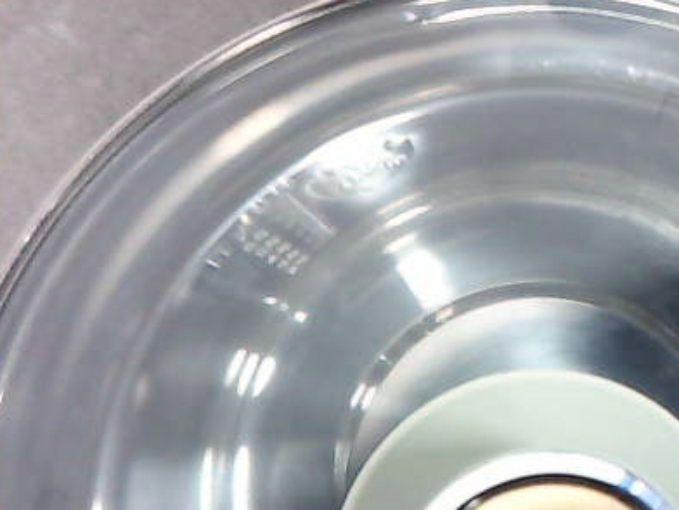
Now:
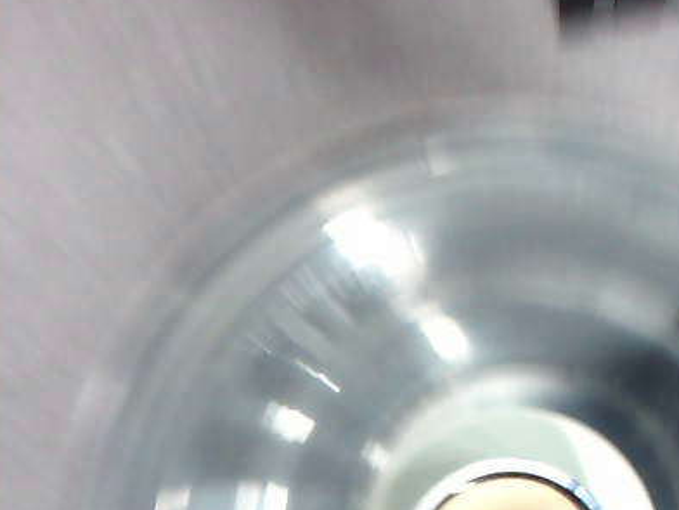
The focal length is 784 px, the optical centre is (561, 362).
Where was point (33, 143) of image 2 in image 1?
out of view
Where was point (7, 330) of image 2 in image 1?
out of view
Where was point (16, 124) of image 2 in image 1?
out of view
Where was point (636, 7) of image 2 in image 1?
out of view
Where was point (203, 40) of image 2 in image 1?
out of view
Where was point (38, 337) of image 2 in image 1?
out of view
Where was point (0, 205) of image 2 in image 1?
out of view
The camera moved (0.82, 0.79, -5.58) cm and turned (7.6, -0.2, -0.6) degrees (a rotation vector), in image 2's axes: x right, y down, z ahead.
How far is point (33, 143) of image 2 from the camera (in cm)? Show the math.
Same point in image 1: out of view, so can't triangulate
Estimated depth ~ 37.5 cm
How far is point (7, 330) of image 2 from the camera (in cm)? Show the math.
Same point in image 1: out of view, so can't triangulate
Estimated depth ~ 36.3 cm
